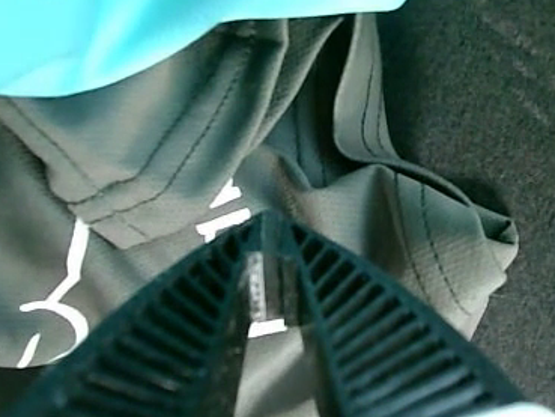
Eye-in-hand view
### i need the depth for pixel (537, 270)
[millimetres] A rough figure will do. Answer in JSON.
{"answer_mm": 252}

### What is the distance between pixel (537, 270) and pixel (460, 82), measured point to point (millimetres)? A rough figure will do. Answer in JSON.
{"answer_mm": 85}

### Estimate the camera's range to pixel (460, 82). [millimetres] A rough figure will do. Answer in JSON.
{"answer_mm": 213}

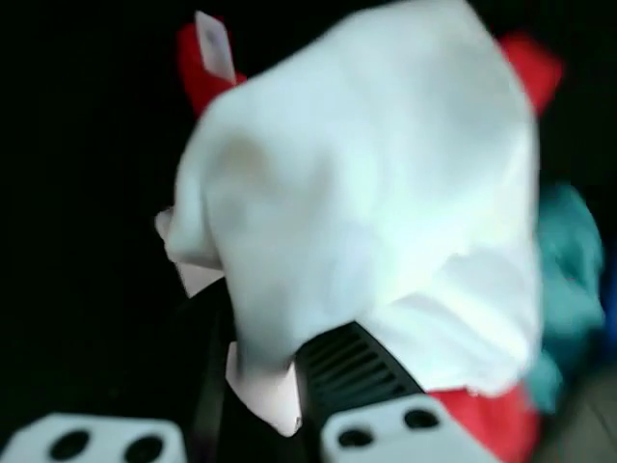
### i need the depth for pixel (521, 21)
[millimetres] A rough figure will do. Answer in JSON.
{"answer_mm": 207}

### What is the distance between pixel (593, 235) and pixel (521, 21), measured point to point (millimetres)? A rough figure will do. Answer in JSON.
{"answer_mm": 113}

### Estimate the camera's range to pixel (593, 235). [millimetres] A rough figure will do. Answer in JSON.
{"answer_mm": 226}

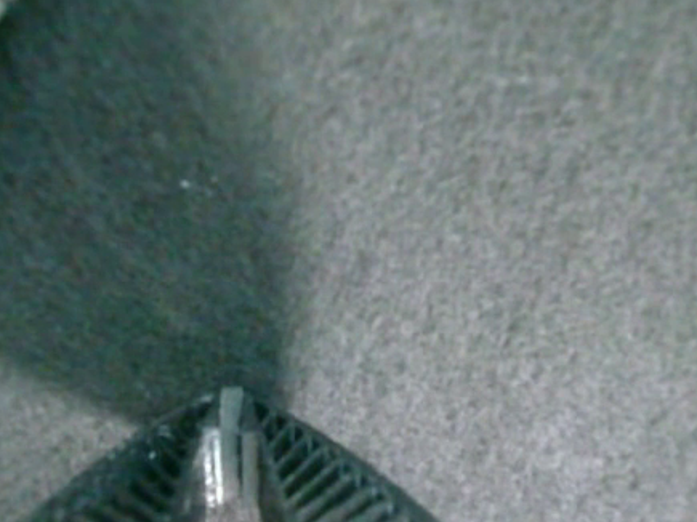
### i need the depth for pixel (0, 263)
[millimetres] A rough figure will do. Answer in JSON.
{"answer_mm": 136}

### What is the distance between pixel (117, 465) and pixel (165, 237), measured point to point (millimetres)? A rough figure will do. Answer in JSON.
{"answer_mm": 48}

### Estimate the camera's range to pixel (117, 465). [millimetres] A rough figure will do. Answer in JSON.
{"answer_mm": 103}

